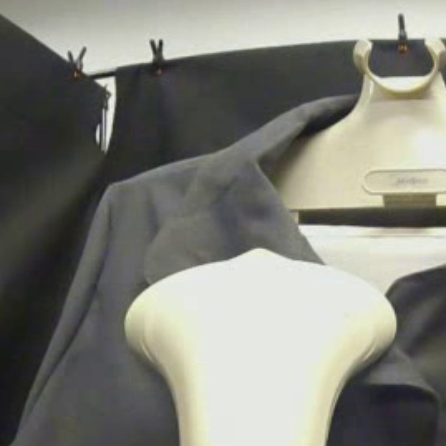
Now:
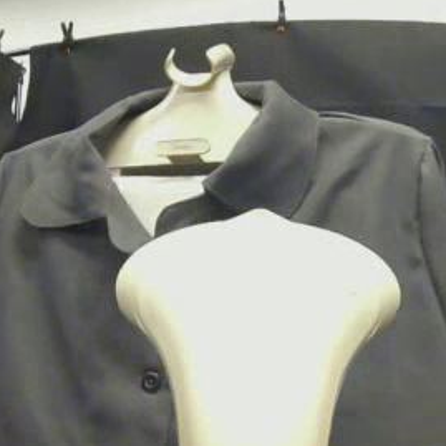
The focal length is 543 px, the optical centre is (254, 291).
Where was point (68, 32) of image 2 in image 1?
[158, 51]
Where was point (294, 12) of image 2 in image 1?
[414, 29]
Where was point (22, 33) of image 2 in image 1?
[106, 53]
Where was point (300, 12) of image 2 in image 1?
[421, 30]
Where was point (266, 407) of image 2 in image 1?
moved
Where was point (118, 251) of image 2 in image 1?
hidden
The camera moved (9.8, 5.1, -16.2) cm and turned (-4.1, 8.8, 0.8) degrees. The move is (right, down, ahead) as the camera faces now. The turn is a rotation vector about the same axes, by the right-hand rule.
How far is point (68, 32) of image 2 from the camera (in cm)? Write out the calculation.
Match in image 1: (158, 51)
Lens distortion: too large to triangulate
Estimated depth: about 141.8 cm
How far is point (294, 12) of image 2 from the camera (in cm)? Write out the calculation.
Match in image 1: (414, 29)
Lens distortion: too large to triangulate
Estimated depth: about 131.3 cm
